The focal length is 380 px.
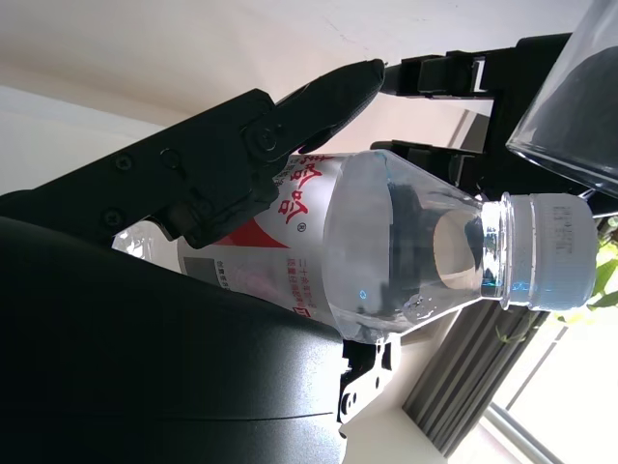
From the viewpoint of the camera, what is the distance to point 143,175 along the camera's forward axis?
7.7cm

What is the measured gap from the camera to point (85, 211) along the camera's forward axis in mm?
71

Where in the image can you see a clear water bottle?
[386, 252]

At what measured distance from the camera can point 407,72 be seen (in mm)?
266
